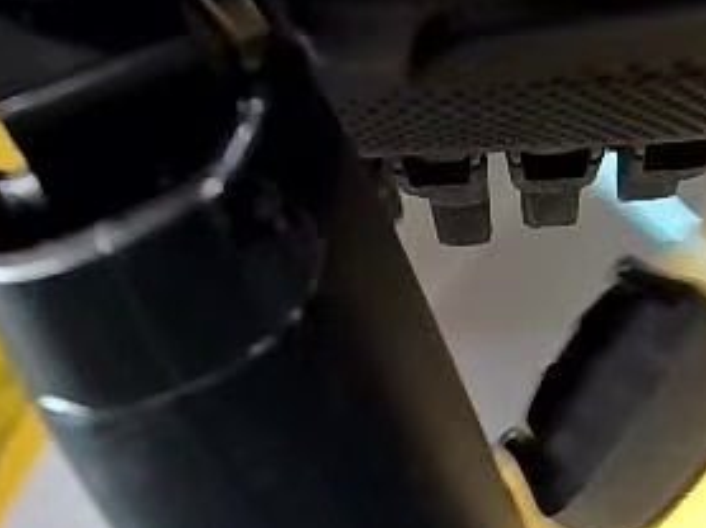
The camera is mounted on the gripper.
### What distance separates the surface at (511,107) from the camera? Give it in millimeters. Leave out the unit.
75

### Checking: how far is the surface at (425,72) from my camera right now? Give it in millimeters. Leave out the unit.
69

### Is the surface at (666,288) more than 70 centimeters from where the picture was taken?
no

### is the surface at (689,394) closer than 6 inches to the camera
no

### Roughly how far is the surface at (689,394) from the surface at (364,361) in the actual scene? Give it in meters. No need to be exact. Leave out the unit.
0.27

